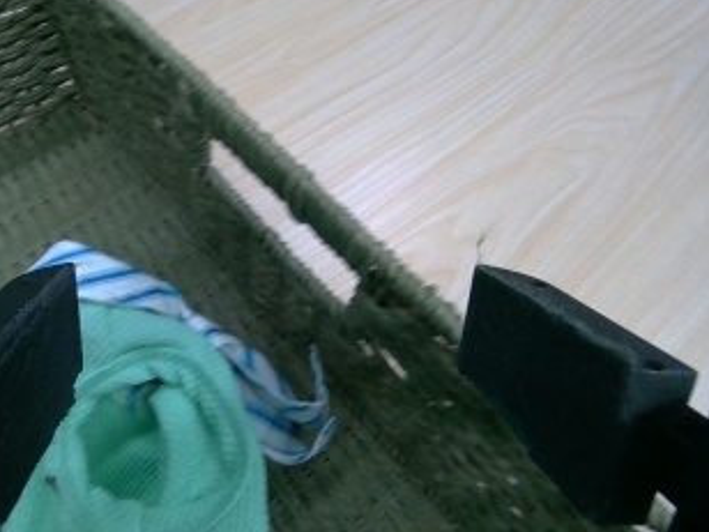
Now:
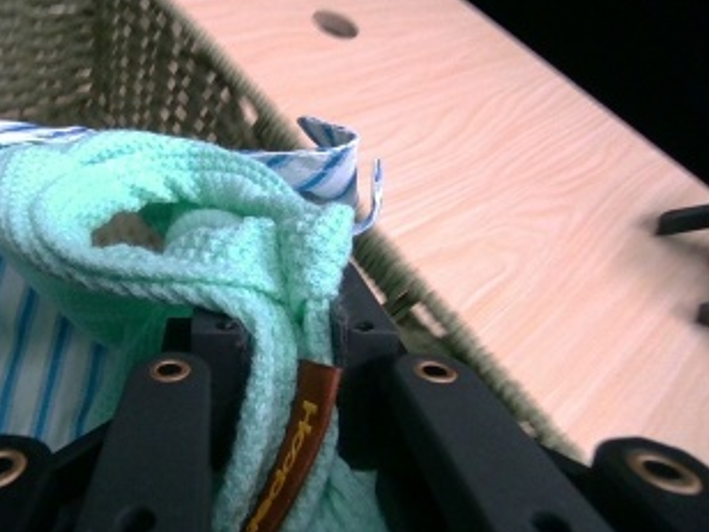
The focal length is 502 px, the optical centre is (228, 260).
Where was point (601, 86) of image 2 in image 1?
out of view
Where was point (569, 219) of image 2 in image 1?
[667, 93]
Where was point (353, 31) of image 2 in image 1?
out of view
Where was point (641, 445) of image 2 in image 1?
on the gripper
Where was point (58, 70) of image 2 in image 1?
[31, 73]
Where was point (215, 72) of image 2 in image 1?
[146, 47]
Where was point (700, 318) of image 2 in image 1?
out of view
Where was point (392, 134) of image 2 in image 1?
[421, 44]
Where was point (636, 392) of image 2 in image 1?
out of view
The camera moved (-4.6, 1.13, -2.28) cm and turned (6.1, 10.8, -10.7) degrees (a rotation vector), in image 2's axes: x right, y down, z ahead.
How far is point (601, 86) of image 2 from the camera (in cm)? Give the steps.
Same point in image 1: out of view, so can't triangulate
Estimated depth ~ 104.6 cm
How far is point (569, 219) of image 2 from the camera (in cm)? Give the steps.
Same point in image 1: (667, 93)
Lens distortion: small
With the camera's turn undone = (667, 93) rotated by (-6.1, -10.8, 10.7) degrees = (531, 231)
Parallax in x = 531 - 569 = -38 px
Pixels from centre = 531 - 228 = 303 px
Depth = (focal length * move right - pixels from centre * move ahead) / parallax = (502 * (-4.6) - 303 * (-2.28)) / (-38) = (-2309.2 - (-690.84)) / (-38) = -1618.36 / (-38) = 42.6 cm
